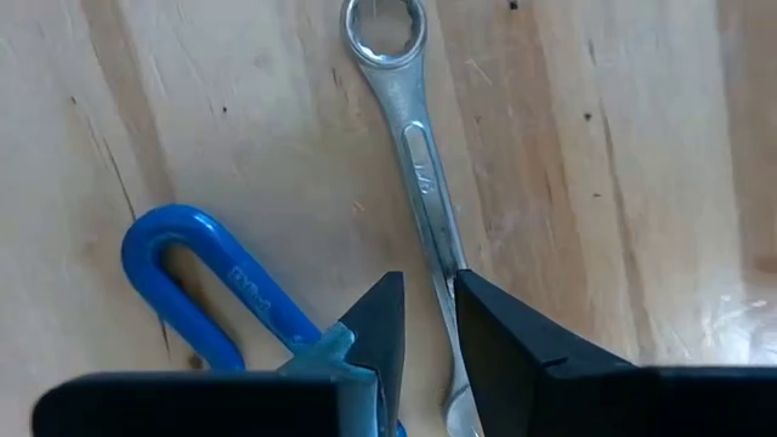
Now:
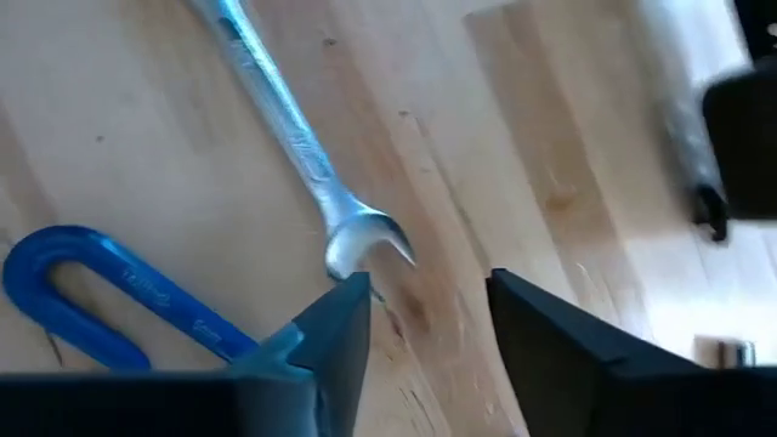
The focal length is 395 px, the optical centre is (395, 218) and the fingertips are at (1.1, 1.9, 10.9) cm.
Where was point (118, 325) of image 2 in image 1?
[220, 319]
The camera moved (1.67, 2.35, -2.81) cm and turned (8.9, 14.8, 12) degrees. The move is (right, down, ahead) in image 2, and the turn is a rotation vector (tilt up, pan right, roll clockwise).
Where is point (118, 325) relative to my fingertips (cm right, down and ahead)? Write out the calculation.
Same point in image 1: (220, 319)
Lens distortion: small
With the camera's turn undone = (220, 319) rotated by (-8.9, -14.8, -12) degrees = (101, 467)
Shift in y = 467 - 325 = 142 px
Pixels from centre = 467 - 218 = 249 px
Depth = (focal length × move down - pixels from centre × move ahead) / shift = (395 × 2.35 - 249 × (-2.81)) / 142 = (928.25 - (-699.69)) / 142 = 1627.94 / 142 = 11.5 cm
Right of the camera ≈ -8.2 cm
Down from the camera ≈ 3.2 cm
From the fingertips = (right, down, depth) - fingertips = (-8.2, 3.2, 11.5) - (1.1, 1.9, 10.9) = (-9.3, 1.3, 0.6) cm
Between the fingers? no
